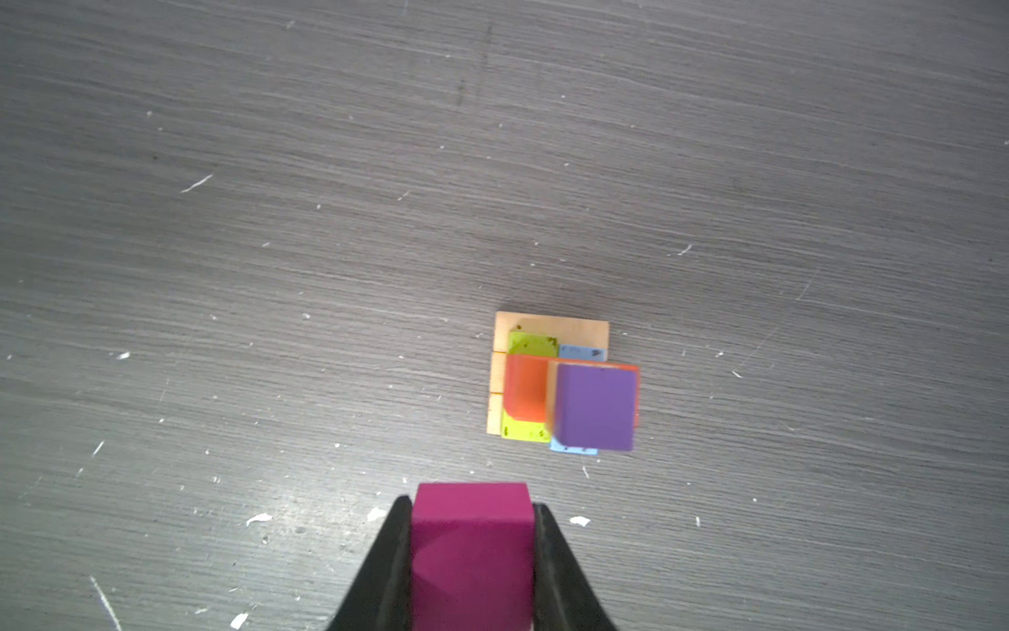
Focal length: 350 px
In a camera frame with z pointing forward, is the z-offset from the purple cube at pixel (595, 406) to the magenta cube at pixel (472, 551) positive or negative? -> Negative.
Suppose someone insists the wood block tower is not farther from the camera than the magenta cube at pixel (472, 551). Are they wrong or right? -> Wrong.
